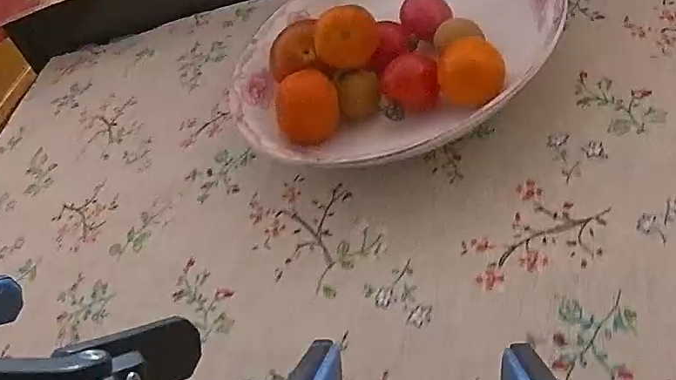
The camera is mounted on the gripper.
Right or left: which way would the small tan round fruit at (458, 28) need to move to be horizontally centred in the frame?
A. right B. left
-> B
How do I get the red tomato at (410, 79) to the location of the small tan round fruit at (458, 28)? Answer in camera directions: left/right, up/down, forward/back.
A. right: 2.4 cm / up: 3.0 cm / forward: 1.6 cm B. right: 2.4 cm / down: 3.0 cm / forward: 1.6 cm C. left: 2.4 cm / up: 3.0 cm / forward: 1.6 cm D. left: 2.4 cm / down: 3.0 cm / forward: 1.6 cm
-> A
Suppose the fingers open to 1.3 cm. Is the red tomato at (410, 79) too wide to slip between them?
A. Yes B. No
-> A
